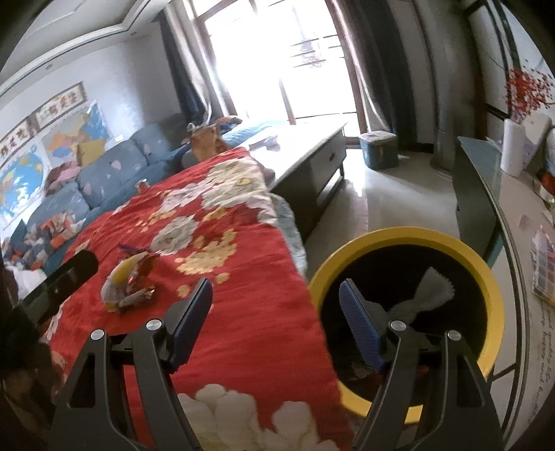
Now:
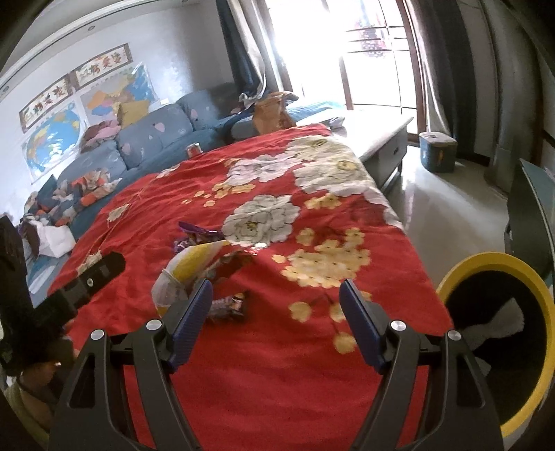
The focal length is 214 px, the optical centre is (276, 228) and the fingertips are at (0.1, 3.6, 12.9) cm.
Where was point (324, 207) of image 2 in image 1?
[214, 218]
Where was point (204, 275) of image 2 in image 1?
[131, 277]
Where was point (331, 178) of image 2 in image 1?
[226, 194]
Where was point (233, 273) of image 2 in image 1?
[149, 273]
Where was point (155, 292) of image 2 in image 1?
[103, 293]
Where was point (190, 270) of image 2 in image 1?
[124, 275]
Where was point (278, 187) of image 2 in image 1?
[190, 209]
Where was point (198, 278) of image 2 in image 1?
[129, 279]
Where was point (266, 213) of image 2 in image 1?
[178, 230]
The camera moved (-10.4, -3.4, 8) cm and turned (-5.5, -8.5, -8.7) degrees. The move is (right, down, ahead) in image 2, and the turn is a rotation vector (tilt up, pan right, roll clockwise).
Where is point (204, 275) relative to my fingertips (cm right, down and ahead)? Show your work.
In image 1: (131, 277)
Lens distortion: too large to triangulate
Estimated depth ≈ 20.7 cm
Right of the camera ≈ -7.4 cm
Down from the camera ≈ 4.9 cm
From the fingertips = (right, down, depth) − fingertips = (-7.4, 4.9, 20.7) − (0.1, 3.6, 12.9) = (-7.5, 1.3, 7.8) cm
Would closing now pinch that exact spot? no
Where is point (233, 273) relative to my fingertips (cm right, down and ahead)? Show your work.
In image 1: (149, 273)
Lens distortion: too large to triangulate
Estimated depth ≈ 20.8 cm
Right of the camera = (x − centre x) × depth ÷ focal length = (233 − 276) × 20.8 ÷ 214 = -4.2 cm
Down from the camera = (y − centre y) × depth ÷ focal length = (273 − 228) × 20.8 ÷ 214 = 4.4 cm
From the fingertips = (right, down, depth) − fingertips = (-4.2, 4.4, 20.8) − (0.1, 3.6, 12.9) = (-4.3, 0.8, 7.9) cm
Would closing now pinch that exact spot? no
